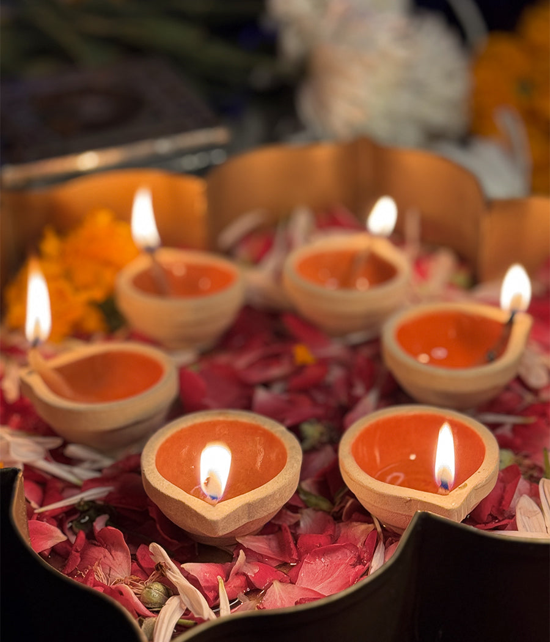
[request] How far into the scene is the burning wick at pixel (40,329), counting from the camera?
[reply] 53.0 cm.
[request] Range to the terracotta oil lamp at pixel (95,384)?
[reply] 53.9 cm.
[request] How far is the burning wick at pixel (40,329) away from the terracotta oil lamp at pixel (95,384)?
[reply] 3.3 cm.
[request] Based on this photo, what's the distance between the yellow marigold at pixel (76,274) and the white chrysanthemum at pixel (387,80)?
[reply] 21.6 cm.
